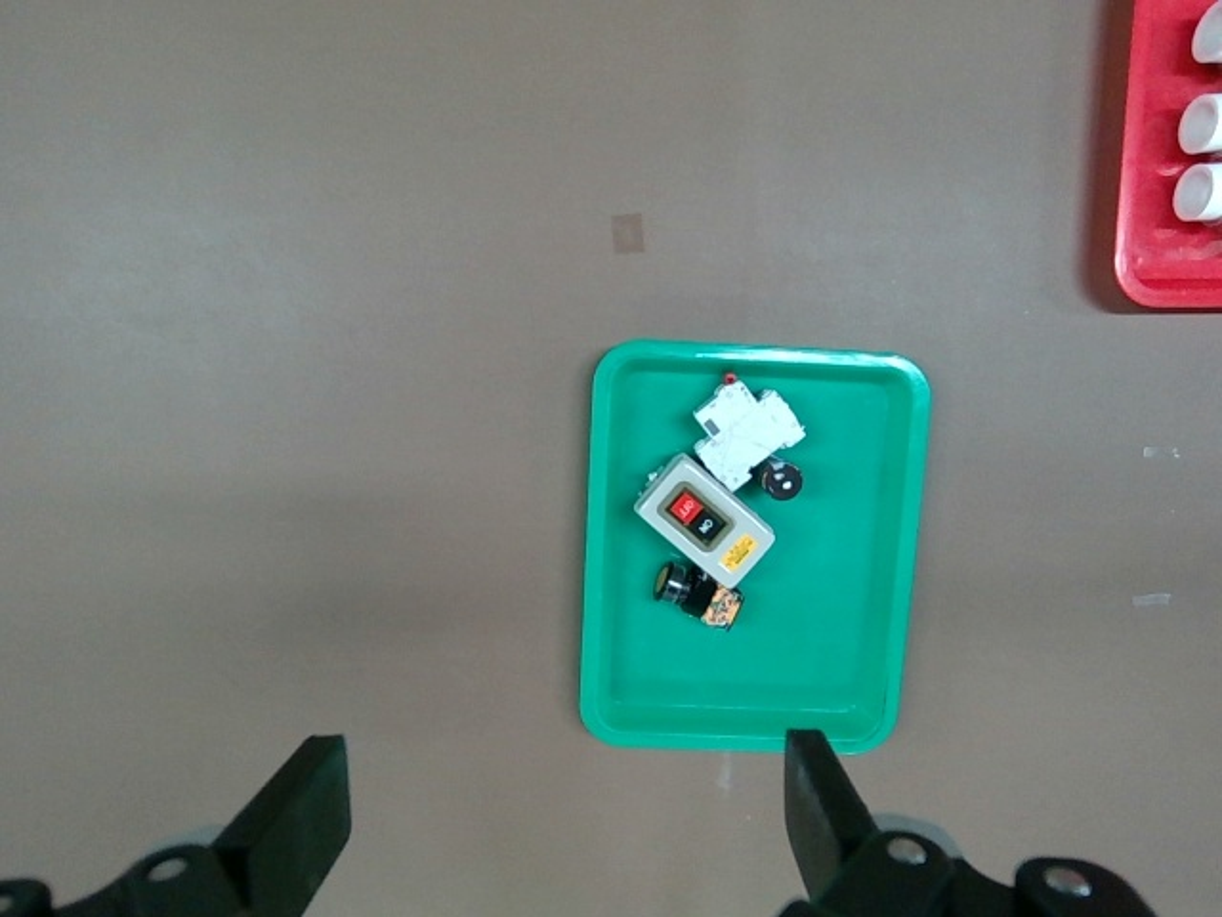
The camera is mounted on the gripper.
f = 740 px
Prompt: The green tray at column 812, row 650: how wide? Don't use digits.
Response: ten inches

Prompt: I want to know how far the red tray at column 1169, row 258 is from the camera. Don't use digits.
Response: twenty-three inches

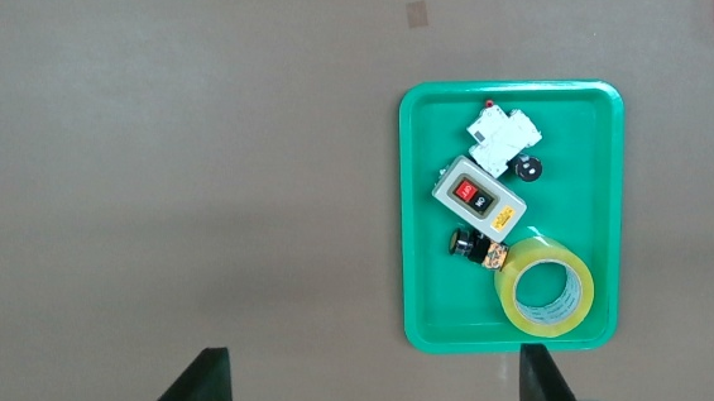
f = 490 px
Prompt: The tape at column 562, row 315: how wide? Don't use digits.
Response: four inches

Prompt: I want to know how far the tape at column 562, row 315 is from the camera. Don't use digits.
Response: twenty-three inches

